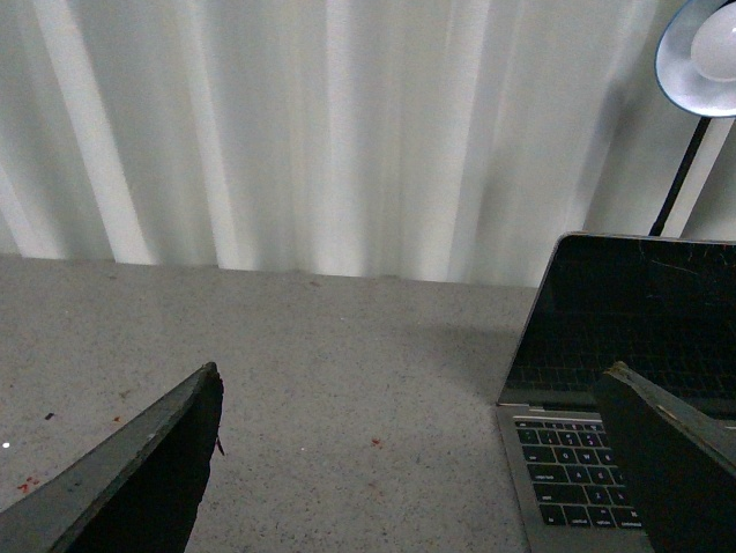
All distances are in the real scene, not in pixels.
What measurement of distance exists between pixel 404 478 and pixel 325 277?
13.38 inches

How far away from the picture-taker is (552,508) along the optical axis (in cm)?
36.1

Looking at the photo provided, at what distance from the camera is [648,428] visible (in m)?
0.083

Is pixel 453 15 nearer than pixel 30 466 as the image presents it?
No

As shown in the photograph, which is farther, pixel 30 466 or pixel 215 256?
pixel 215 256

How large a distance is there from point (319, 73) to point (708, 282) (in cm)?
43.0

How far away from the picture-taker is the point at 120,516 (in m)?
0.064

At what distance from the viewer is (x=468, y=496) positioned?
1.226ft

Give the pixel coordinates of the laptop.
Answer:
[575, 461]

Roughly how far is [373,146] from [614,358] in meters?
0.361

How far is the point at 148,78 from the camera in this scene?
0.556 meters

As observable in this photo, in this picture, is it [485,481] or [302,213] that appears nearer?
[485,481]

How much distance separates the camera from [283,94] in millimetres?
559

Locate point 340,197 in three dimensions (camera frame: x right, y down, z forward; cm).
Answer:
(-3.6, -10.2, 59.8)

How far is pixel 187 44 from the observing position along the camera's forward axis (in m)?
0.512

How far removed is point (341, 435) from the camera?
16.60 inches

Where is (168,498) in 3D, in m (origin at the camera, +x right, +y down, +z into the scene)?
(-0.034, 0.037, 0.077)

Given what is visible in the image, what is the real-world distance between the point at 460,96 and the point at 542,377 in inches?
12.59
